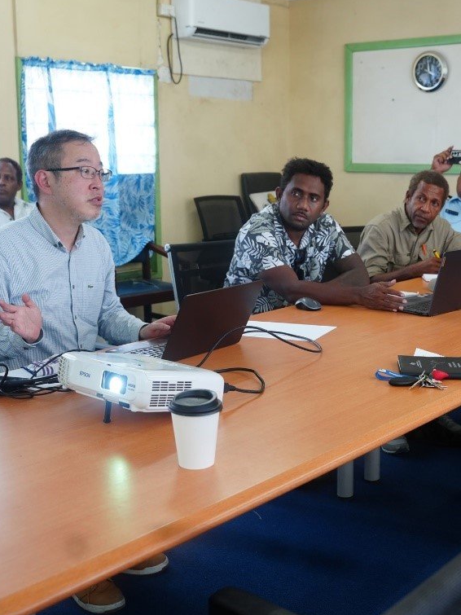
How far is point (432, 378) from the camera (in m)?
1.920
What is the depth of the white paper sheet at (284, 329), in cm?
247.9
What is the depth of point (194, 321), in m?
2.055
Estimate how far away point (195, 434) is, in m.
1.353
